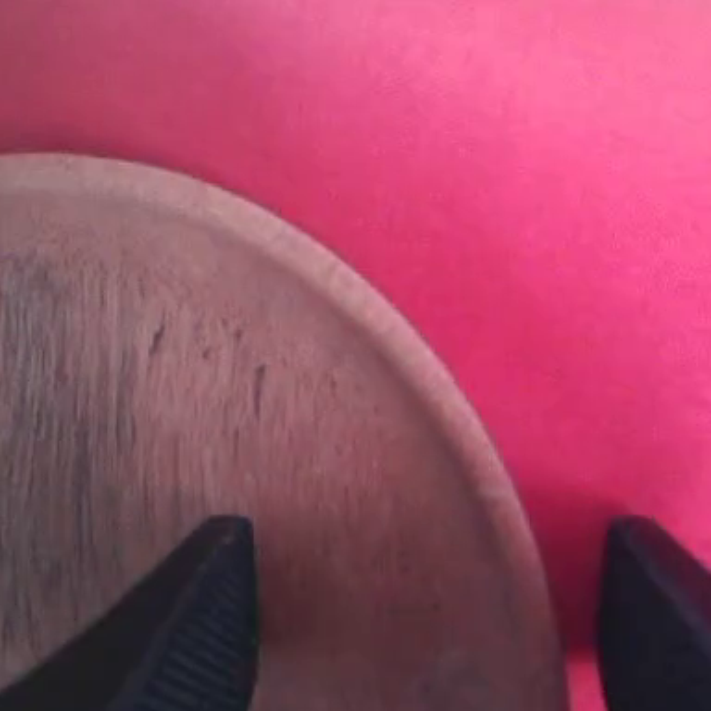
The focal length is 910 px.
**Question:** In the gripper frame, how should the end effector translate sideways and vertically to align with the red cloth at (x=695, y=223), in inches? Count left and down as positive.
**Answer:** (-1.3, -1.8)

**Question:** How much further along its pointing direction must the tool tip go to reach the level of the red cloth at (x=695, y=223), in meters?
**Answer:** 0.013

